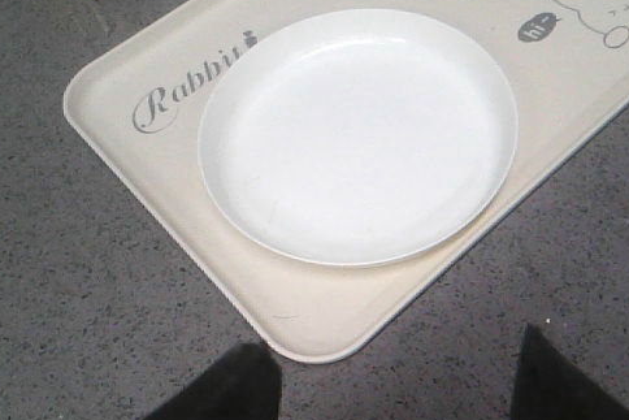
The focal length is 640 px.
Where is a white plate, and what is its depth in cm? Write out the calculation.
Position in the image: (359, 134)
Opposite edges: (199, 137), (516, 137)
Apparent size = 516 - 199 = 317 px
Real size ≈ 18.3 cm
Depth = focal length · real size / apparent size = 640 · 18.3 / 317 = 36.9 cm
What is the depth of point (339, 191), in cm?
36.6
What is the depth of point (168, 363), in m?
0.33
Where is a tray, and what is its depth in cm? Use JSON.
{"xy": [581, 34], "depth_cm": 41.5}
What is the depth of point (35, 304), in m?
0.35
